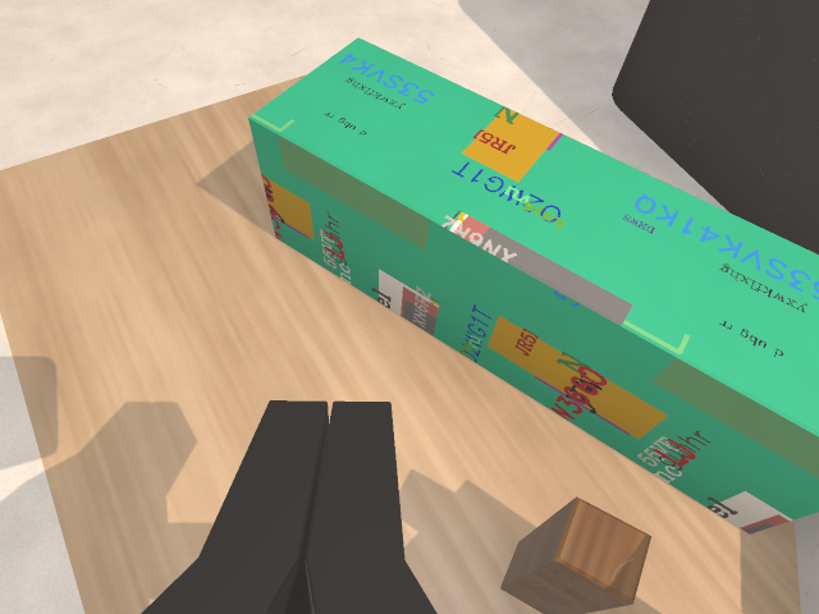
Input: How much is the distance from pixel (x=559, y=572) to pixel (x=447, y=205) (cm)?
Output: 11
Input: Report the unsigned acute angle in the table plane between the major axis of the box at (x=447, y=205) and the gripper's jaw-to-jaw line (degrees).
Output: 35
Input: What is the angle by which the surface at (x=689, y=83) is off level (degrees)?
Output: 90
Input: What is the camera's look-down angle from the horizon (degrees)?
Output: 57
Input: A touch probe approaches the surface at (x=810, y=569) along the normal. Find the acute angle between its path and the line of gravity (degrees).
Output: 90
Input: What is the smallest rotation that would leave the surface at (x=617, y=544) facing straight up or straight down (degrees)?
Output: 0
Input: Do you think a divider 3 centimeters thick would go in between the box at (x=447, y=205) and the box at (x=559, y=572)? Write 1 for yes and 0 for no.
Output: 1
